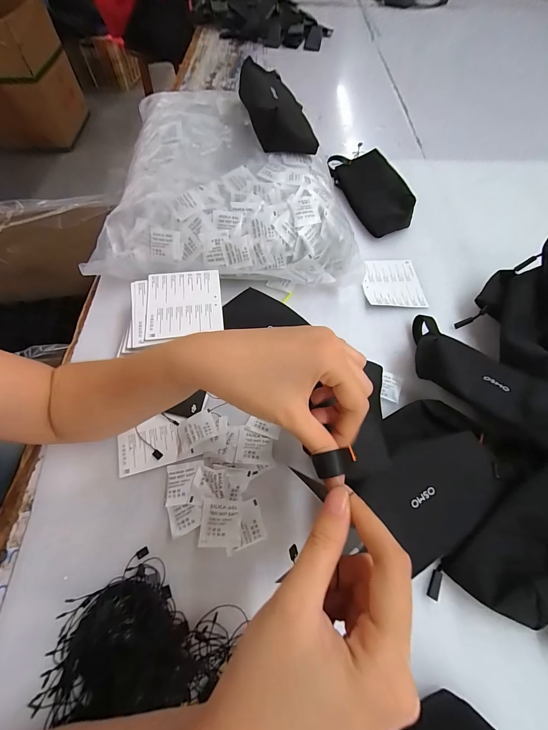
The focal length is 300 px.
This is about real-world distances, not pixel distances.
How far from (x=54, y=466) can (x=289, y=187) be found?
46.0 cm

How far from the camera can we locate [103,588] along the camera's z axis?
0.273 metres

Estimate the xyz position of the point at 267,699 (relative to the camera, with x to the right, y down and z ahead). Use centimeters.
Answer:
(-0.3, 13.5, 12.2)

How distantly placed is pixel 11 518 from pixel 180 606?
0.196 metres

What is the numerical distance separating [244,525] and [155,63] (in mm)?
2095

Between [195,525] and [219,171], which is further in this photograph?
[219,171]

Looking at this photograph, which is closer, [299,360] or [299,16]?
[299,360]

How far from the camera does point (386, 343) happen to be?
0.415 m

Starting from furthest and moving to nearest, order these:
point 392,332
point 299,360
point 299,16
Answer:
point 299,16 > point 392,332 > point 299,360

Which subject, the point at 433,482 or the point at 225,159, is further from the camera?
the point at 225,159

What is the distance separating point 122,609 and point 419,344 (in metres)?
0.420

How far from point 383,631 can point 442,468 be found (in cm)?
19.1

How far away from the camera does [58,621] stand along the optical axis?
10.32 inches

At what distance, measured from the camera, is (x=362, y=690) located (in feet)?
0.382

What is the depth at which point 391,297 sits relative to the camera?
458 mm

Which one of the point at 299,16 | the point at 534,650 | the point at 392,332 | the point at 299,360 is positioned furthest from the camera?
the point at 299,16

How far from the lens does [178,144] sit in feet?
1.565

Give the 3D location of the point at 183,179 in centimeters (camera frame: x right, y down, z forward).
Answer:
(-12.9, -26.3, 42.7)

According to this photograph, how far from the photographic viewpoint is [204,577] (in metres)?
0.283

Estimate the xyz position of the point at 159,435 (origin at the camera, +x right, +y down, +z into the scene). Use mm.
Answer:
(-131, 81, 345)

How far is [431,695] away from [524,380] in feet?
1.017

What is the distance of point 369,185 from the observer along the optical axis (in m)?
0.558

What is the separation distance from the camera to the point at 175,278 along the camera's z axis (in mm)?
397
